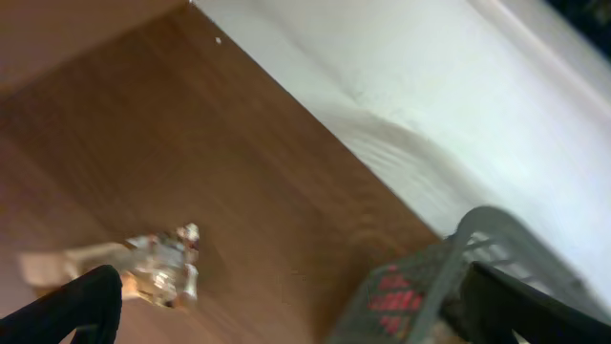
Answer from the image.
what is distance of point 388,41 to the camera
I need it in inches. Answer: The camera is 17.9 in from point 388,41.
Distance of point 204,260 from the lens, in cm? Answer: 50.3 cm.
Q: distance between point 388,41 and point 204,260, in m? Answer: About 0.443 m, straight-line.
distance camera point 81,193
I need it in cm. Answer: Somewhere near 47.8 cm.
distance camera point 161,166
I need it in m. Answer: Roughly 0.532 m.
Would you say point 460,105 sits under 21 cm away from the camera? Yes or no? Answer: No.
